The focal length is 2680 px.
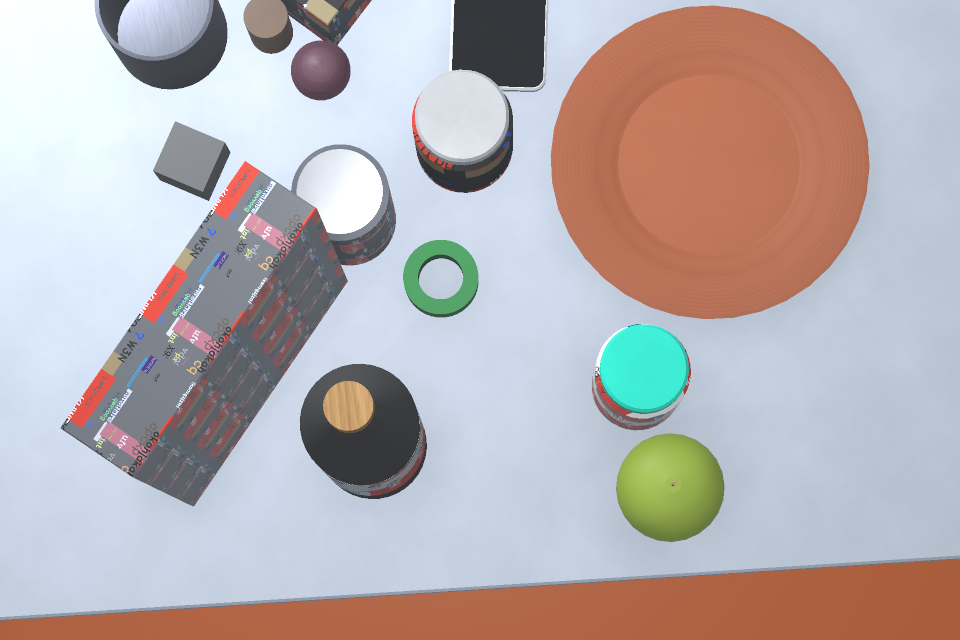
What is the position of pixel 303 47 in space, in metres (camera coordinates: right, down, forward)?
(-0.125, -0.194, 1.906)

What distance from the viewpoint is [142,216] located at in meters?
1.925

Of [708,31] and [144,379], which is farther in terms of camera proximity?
[708,31]

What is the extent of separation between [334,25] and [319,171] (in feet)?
0.443

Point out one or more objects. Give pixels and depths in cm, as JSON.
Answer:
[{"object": "cylinder", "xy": [268, 25], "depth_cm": 189.1}, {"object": "box", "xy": [212, 339], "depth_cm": 159.8}]

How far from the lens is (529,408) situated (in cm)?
190.5

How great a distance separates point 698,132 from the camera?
192.4 centimetres

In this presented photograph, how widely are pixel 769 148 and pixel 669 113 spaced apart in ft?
0.249

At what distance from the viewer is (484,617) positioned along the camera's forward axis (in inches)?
101.72

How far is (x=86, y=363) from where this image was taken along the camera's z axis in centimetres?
191.2

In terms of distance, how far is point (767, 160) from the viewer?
1921 mm

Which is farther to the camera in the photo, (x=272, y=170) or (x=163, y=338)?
(x=272, y=170)

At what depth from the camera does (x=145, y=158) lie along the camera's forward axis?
1.930m

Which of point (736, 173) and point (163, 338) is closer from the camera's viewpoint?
point (163, 338)

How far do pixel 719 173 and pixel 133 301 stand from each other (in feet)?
1.408

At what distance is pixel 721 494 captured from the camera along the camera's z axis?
6.061ft

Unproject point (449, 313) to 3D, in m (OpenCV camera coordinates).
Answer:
(-0.022, -0.005, 1.896)

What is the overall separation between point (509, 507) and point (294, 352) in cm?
18.7
